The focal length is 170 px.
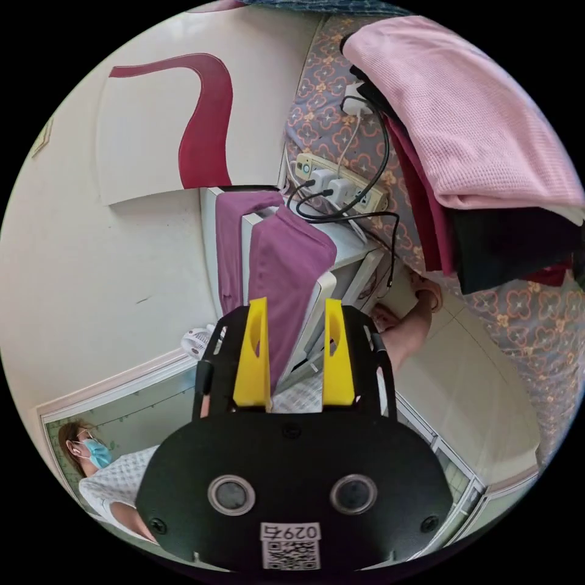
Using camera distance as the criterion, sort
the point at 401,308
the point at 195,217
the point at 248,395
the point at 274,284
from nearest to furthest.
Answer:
the point at 248,395, the point at 274,284, the point at 195,217, the point at 401,308

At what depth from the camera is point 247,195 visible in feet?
0.977

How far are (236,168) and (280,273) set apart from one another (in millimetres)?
386

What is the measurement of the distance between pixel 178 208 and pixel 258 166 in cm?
29.4

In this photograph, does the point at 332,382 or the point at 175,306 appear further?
the point at 175,306

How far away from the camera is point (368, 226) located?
0.335 meters

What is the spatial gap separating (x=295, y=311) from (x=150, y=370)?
1.077 meters

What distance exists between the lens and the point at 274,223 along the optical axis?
0.223 meters

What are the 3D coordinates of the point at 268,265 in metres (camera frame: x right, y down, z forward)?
(-0.035, -0.043, 0.236)

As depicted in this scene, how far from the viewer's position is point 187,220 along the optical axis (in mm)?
496

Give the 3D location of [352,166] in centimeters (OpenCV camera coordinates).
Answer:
(12.3, -26.9, 27.9)

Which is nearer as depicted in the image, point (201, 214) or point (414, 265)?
point (414, 265)

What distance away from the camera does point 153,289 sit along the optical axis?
1.823ft

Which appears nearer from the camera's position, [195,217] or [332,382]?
[332,382]

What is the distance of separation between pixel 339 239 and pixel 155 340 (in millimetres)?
965

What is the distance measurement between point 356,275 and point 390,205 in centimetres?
15.9

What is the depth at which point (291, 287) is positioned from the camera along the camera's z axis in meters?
0.213

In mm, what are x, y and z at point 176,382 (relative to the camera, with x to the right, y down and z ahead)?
(-692, 513, 793)

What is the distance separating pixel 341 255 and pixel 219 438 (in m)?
0.283

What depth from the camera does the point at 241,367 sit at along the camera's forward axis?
0.070 metres

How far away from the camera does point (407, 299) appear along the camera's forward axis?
0.776 metres

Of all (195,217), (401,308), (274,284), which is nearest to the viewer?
(274,284)

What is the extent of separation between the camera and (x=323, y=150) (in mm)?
305
